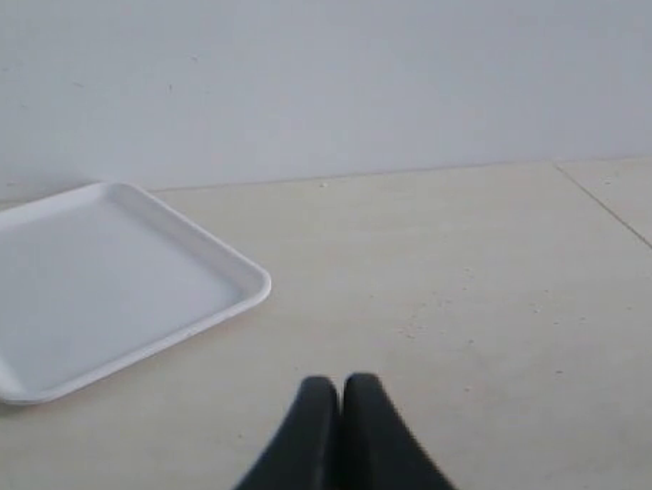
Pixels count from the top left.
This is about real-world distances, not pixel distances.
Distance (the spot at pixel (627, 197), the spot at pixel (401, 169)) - 217 millimetres.
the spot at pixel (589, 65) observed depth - 687 millimetres.
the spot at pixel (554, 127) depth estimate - 718 millimetres.
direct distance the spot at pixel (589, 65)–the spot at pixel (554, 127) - 69 millimetres.
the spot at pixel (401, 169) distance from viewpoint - 714 millimetres.
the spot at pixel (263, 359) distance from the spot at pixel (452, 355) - 123 millimetres.
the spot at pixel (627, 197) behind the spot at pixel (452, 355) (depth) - 206 millimetres.
